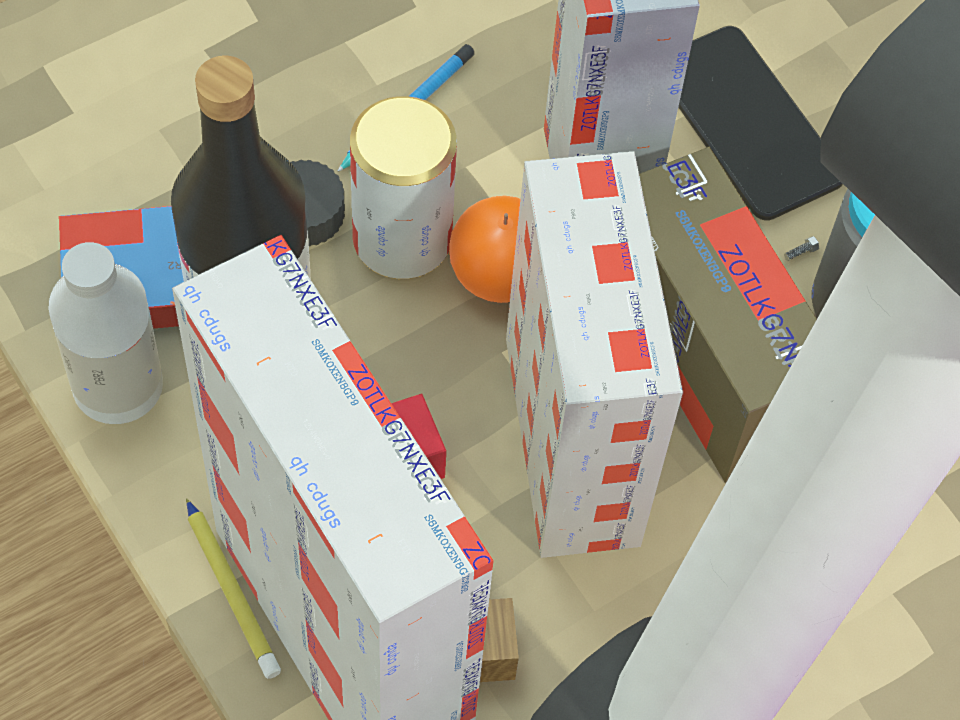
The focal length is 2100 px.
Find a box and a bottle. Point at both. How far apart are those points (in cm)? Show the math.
Box: at (721, 302), depth: about 127.0 cm
Bottle: at (105, 336), depth: about 123.3 cm
Gap across the image: about 36.7 cm
Depth gap = 127.0 - 123.3 = 3.7 cm
Straight-line distance = sqrt(gap across the image^2 + depth gap^2) = sqrt(36.7^2 + 3.7^2) = 36.9 cm
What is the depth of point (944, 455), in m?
0.80
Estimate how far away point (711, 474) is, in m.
1.33
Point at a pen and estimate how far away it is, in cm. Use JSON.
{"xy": [233, 592], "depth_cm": 126.7}
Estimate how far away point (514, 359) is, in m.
1.33
